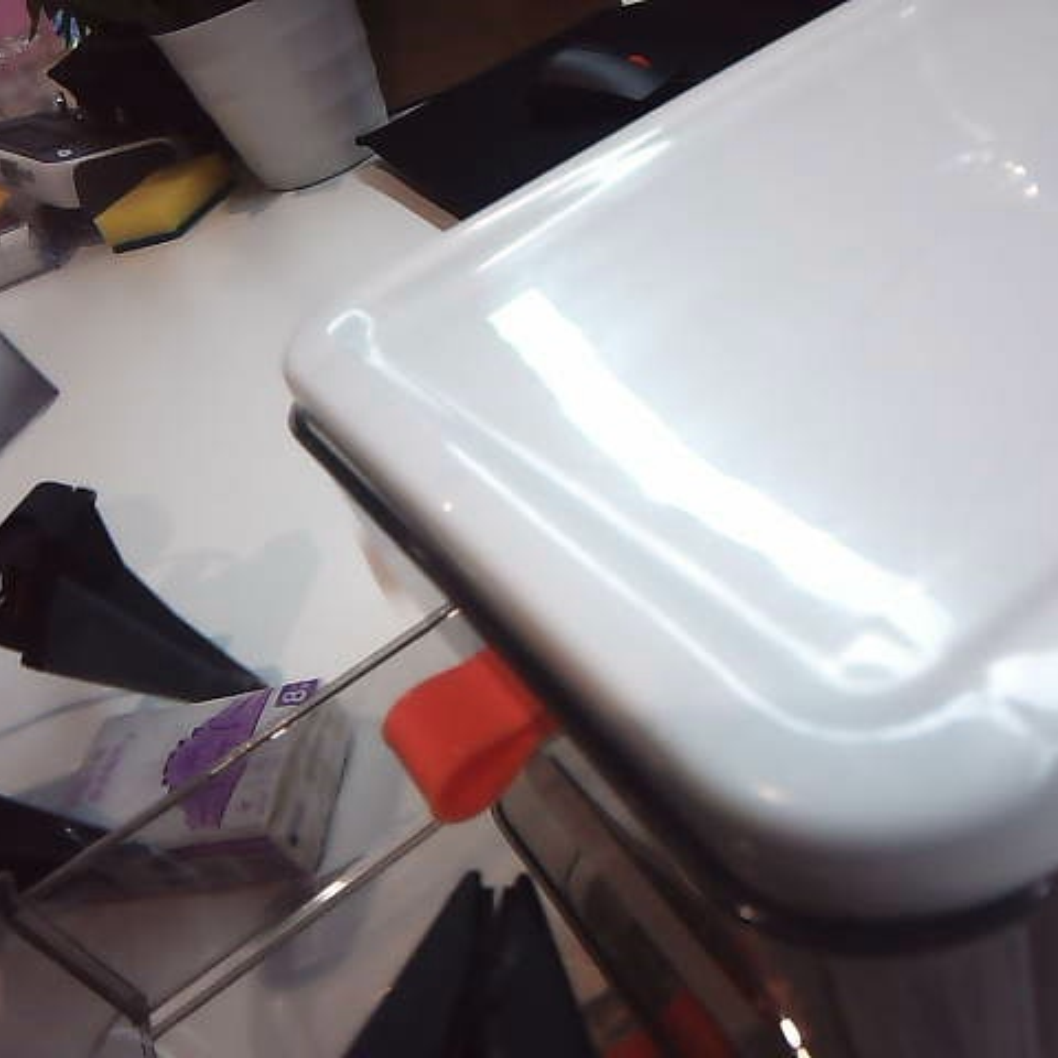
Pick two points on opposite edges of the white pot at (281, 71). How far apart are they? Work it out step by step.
Actual size: about 13.1 cm
Edges: (213, 117), (372, 58)
Apparent size = sqrt((372 - 213)^2 + (117 - 58)^2) = 170 px
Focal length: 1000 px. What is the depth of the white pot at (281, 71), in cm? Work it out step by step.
Distance from the camera = focal length * actual size / apparent size = 1000 * 13.1 / 170 = 77.1 cm
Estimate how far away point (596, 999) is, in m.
0.23
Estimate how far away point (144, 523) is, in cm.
46.3
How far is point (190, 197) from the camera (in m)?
0.83
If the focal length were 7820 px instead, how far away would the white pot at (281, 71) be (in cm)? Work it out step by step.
Distance from the camera = focal length * actual size / apparent size = 7820 * 13.1 / 170 = 602.6 cm
